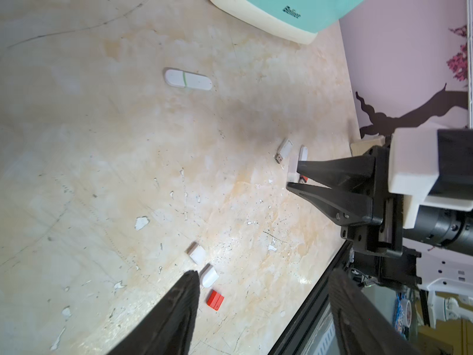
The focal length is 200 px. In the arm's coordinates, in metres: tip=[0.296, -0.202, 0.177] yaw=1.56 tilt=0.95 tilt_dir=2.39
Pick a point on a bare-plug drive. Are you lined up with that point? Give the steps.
Bare-plug drive: pixel (283, 151)
Going straight down, the gripper lands at: (156, 240)
Error right in the image ≈ 0.207 m
Error up in the image ≈ 0.129 m
Image right, in the arm's axes = (cos(yaw), sin(yaw)) = (cos(1.56), sin(1.56)) = (0.011, 1.000)
Image up, in the arm's axes = (-sin(yaw), cos(yaw)) = (-1.000, 0.011)
Move = error right * image right + error up * image up = 0.207 * (0.011, 1.000) + 0.129 * (-1.000, 0.011) = (-0.127, 0.208) m
Target = tip + move = (0.296, -0.202) + (-0.127, 0.208) = (0.169, 0.006) m
Length of the move = sqrt((-0.127)^2 + 0.208^2) = 0.244 m
Lined up (within 0.02 m)? 0.244 >= 0.02, so no
